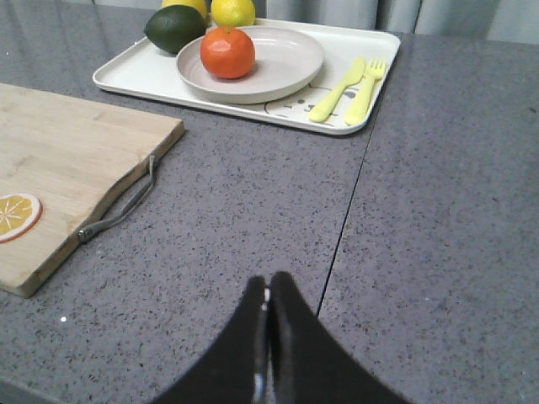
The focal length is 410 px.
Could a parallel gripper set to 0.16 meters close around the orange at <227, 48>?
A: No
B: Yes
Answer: B
